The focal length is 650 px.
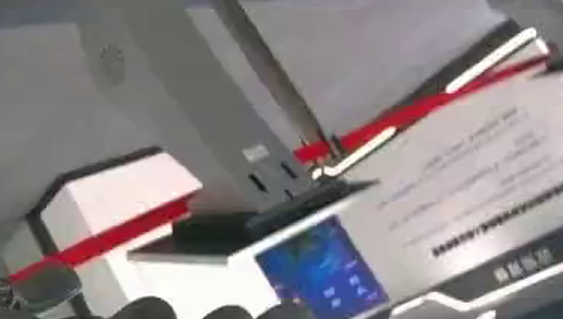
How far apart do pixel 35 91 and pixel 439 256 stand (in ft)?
19.281

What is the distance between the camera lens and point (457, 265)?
294.11 inches

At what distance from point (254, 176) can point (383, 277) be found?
662.7 centimetres

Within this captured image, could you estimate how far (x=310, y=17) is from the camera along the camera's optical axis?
3581 millimetres

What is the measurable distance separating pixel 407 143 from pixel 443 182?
56.0cm

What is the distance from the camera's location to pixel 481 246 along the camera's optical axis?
289.86 inches

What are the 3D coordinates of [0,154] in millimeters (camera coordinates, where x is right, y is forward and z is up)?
(-1261, 2761, 24)

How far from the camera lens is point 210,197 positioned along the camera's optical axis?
4.498 feet

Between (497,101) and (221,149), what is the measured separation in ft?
20.556

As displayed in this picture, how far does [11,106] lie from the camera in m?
2.433

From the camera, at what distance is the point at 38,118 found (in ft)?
8.802

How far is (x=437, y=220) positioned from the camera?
748.8cm

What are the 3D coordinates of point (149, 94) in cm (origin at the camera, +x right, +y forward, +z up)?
(-29.1, 140.1, 14.3)

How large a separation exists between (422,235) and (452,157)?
3.022 feet

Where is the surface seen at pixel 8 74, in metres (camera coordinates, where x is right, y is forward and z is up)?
(-0.978, 2.203, 0.306)

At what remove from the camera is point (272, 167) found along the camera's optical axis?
1386 millimetres

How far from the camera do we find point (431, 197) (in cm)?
747.5
